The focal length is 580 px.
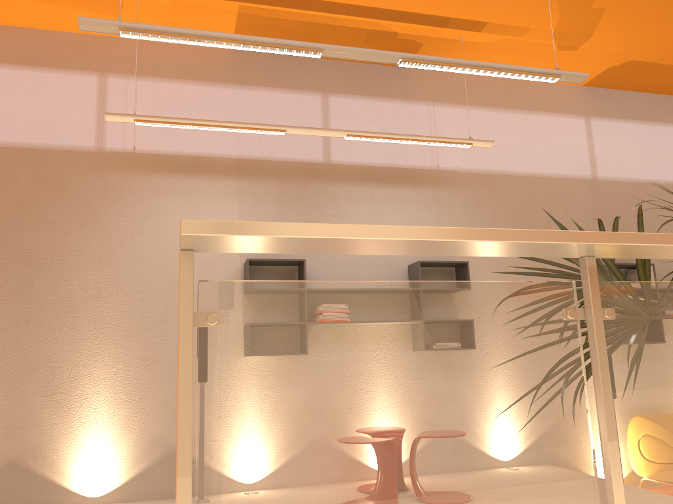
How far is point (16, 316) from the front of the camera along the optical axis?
4.47m

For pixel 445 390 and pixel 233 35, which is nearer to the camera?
pixel 445 390

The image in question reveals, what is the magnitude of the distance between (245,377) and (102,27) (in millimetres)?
2664

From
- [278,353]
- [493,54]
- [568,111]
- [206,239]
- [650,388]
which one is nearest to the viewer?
[206,239]

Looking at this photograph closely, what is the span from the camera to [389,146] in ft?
18.3

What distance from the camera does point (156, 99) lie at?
5.08m

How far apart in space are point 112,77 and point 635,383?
15.8ft

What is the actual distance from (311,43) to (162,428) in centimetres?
311

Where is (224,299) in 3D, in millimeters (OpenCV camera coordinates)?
(-243, 103, 1265)

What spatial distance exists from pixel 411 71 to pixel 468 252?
4.81 m

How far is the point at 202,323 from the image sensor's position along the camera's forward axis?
1.23 metres

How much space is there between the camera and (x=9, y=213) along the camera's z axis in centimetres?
459

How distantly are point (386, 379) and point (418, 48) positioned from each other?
4735 mm

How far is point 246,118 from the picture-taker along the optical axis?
5.26m

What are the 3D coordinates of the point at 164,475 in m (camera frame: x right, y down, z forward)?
(-1.33, 1.74, 4.52)

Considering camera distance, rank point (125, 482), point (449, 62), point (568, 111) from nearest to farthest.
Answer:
1. point (449, 62)
2. point (125, 482)
3. point (568, 111)

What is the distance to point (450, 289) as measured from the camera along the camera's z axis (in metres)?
1.41

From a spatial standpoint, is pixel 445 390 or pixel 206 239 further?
pixel 445 390

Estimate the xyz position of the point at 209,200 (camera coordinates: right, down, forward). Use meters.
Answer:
(-1.10, -0.44, 5.03)

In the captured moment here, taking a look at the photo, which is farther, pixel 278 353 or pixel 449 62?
pixel 449 62

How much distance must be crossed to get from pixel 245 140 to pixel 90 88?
1.36 m

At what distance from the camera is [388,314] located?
4.45 feet

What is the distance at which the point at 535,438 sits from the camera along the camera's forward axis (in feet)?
4.57
